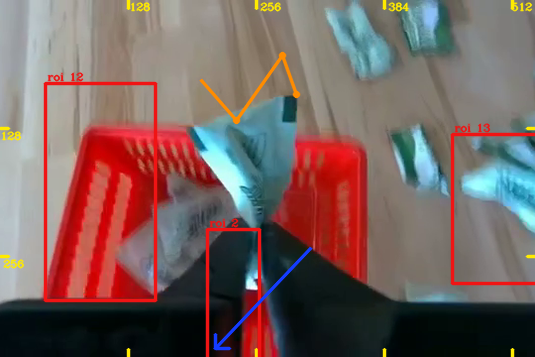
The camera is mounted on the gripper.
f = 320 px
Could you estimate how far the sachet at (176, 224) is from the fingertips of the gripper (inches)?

3.7

